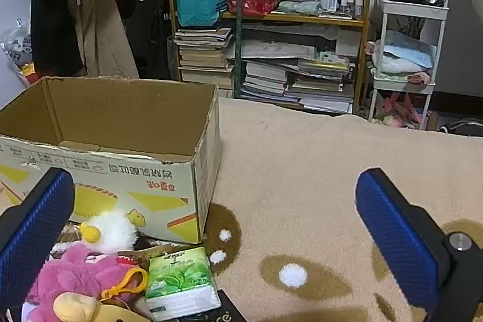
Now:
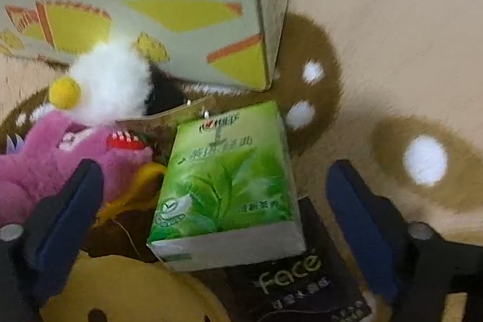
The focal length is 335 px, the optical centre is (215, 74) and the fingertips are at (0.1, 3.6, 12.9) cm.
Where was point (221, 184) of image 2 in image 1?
[179, 276]
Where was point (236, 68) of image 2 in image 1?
[182, 231]
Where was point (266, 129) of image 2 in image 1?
[199, 257]
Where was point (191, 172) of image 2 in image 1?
[163, 273]
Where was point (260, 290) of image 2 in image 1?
out of view
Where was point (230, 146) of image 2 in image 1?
[182, 263]
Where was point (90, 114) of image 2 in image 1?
[104, 247]
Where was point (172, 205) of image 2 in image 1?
[156, 284]
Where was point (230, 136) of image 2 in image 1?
[181, 260]
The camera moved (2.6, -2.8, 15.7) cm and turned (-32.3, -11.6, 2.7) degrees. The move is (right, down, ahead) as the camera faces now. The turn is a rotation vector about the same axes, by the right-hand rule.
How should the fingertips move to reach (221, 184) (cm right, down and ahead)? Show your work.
In image 1: (179, 276)
Lens distortion: too large to triangulate
Depth by eye ≈ 11.8 cm
Right of the camera = (x − centre x) × depth / focal length = (221 − 215) × 11.8 / 335 = 0.2 cm
Down from the camera = (y − centre y) × depth / focal length = (184 − 74) × 11.8 / 335 = 3.9 cm
Offset = (right, down, depth) − fingertips = (0.2, 3.9, 11.8) − (0.1, 3.6, 12.9) = (0.1, 0.3, -1.1) cm
Between the fingers? yes
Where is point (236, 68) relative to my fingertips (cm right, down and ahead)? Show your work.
In image 1: (182, 231)
Lens distortion: too large to triangulate
Depth by eye ≈ 17.5 cm
Right of the camera = (x − centre x) × depth / focal length = (236 − 215) × 17.5 / 335 = 1.1 cm
Down from the camera = (y − centre y) × depth / focal length = (68 − 74) × 17.5 / 335 = -0.3 cm
Offset = (right, down, depth) − fingertips = (1.1, -0.3, 17.5) − (0.1, 3.6, 12.9) = (1.0, -3.9, 4.6) cm
Between the fingers? no
